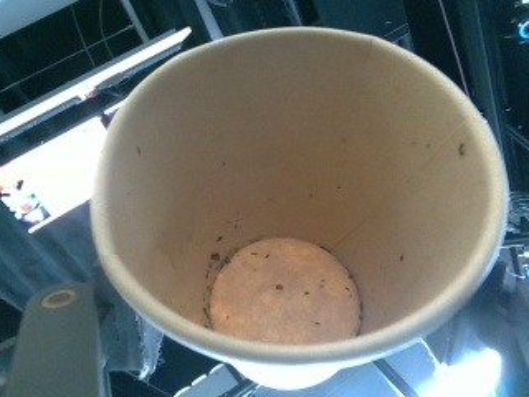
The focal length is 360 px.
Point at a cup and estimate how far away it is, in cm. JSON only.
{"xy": [288, 184], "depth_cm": 9.4}
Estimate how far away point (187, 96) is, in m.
0.07
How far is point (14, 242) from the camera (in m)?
2.21
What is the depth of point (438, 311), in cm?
4.5
